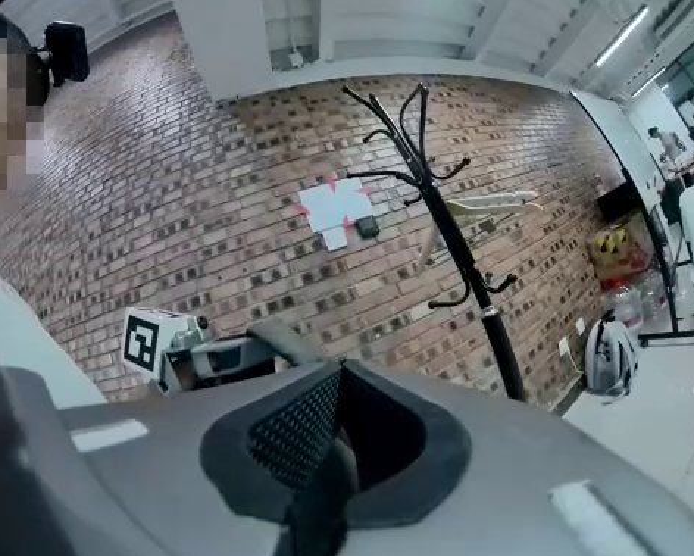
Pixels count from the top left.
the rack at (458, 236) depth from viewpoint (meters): 0.529
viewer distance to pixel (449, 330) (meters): 0.935
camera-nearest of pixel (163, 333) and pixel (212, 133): pixel (163, 333)
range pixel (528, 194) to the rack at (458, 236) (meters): 0.221
